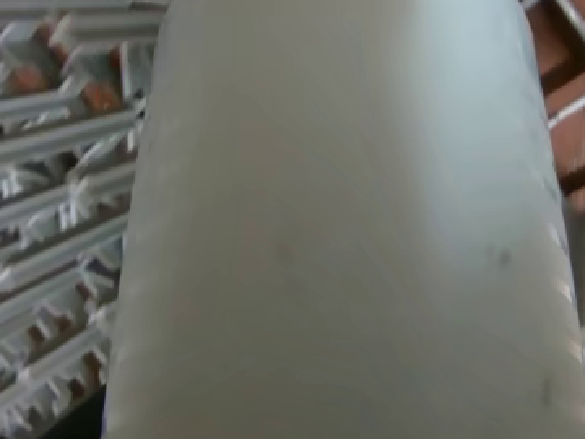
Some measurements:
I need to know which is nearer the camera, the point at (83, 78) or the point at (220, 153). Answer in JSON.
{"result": "point at (220, 153)"}

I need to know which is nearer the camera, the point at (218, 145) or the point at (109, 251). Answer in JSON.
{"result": "point at (218, 145)"}

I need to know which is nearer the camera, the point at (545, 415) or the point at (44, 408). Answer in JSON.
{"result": "point at (545, 415)"}

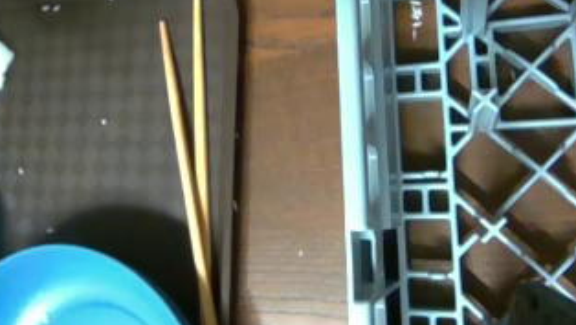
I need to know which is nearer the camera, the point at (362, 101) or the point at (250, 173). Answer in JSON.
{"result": "point at (362, 101)"}

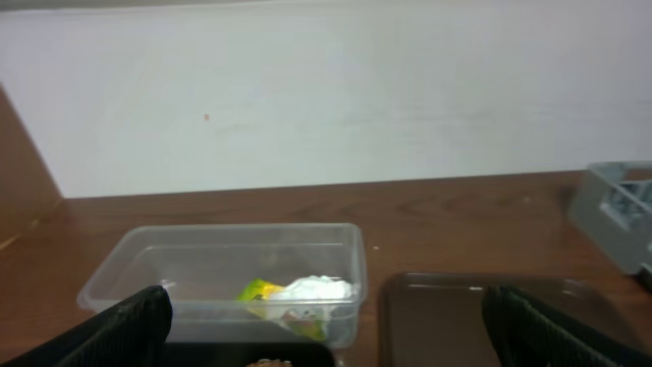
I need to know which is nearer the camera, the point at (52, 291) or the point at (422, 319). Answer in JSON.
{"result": "point at (422, 319)"}

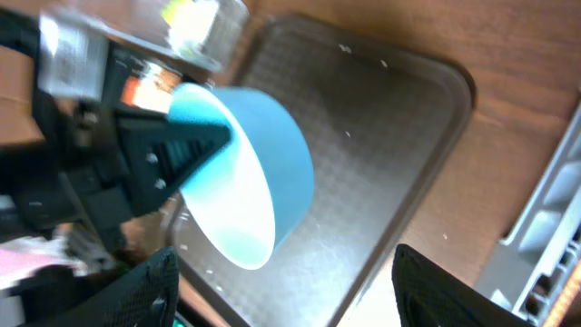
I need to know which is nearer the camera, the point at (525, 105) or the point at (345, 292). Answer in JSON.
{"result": "point at (525, 105)"}

